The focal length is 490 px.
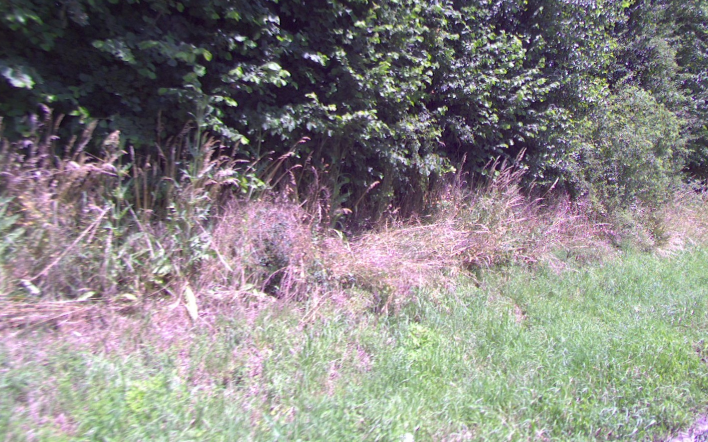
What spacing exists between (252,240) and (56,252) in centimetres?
159

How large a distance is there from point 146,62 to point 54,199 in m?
1.34

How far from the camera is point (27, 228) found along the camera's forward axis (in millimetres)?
3755

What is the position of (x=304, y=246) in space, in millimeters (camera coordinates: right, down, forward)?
(-527, 258, 5384)

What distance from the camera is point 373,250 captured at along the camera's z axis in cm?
592

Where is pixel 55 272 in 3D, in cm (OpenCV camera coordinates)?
(-217, 36, 375)

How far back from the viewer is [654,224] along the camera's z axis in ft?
34.1

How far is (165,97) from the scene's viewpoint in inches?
177

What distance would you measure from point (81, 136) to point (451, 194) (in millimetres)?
4736

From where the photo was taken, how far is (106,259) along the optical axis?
398 cm

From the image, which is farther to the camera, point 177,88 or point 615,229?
point 615,229

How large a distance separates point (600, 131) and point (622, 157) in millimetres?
1215

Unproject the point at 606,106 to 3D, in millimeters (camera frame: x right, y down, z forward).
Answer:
(5111, -2231, 9646)

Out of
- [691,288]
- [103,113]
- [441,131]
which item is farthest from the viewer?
[691,288]

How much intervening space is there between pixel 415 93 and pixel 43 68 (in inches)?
164

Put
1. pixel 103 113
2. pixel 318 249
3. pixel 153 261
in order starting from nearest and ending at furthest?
1. pixel 153 261
2. pixel 103 113
3. pixel 318 249

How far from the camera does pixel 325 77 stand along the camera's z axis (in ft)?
18.1

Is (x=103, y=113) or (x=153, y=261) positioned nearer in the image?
(x=153, y=261)

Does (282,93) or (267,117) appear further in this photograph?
(282,93)

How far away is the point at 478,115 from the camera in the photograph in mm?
7779

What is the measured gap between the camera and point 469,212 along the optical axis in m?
6.71

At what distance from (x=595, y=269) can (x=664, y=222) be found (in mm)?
4607

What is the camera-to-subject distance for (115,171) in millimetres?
4591
